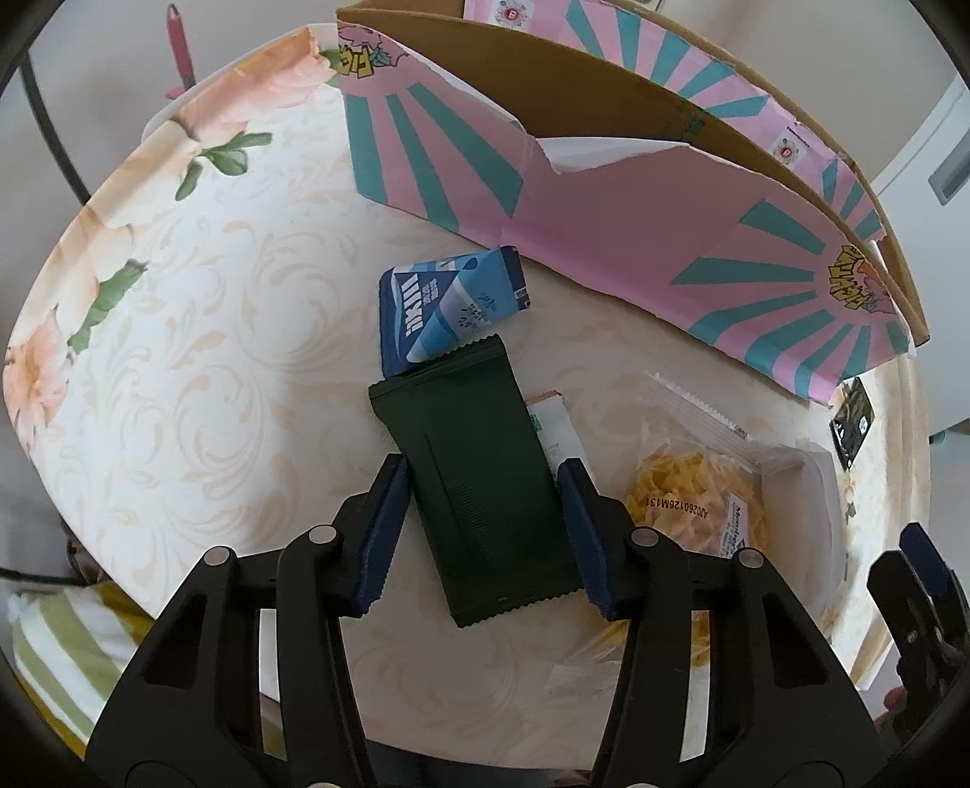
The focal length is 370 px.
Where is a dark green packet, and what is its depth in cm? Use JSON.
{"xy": [485, 545], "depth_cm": 11.0}
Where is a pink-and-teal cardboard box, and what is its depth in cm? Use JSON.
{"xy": [606, 242], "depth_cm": 14.2}
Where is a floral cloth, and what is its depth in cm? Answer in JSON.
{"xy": [212, 363], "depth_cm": 12.5}
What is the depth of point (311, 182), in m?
0.170
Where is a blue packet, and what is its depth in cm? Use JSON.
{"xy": [442, 302], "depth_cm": 12.4}
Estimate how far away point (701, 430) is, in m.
0.148
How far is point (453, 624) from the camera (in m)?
0.106
